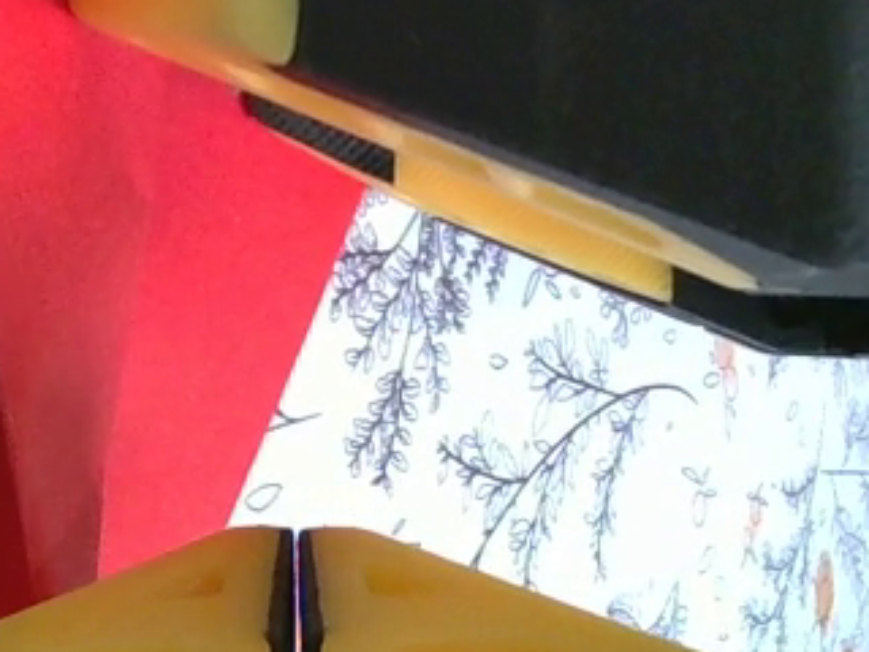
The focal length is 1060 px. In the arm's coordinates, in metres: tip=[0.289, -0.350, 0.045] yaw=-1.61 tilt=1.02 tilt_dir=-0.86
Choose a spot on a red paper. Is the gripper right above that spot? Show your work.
Red paper: pixel (55, 411)
Going straight down, the gripper lands at: (92, 540)
Gap right in the picture ~ -0.011 m
Gap up in the picture ~ 0.014 m
Picture right, in the arm's axes = (cos(yaw), sin(yaw)) = (cos(-1.61), sin(-1.61)) = (-0.039, -0.999)
Picture up, in the arm's axes = (-sin(yaw), cos(yaw)) = (0.999, -0.039)
Move = gap right * picture right + gap up * picture up = -0.011 * (-0.039, -0.999) + 0.014 * (0.999, -0.039) = (0.014, 0.010) m
New position = tip + move = (0.289, -0.350) + (0.014, 0.010) = (0.303, -0.340) m
Length of the move = sqrt(0.014**2 + 0.010**2) = 0.017 m
Lined up (within 0.02 m)? 0.017 < 0.02, so yes
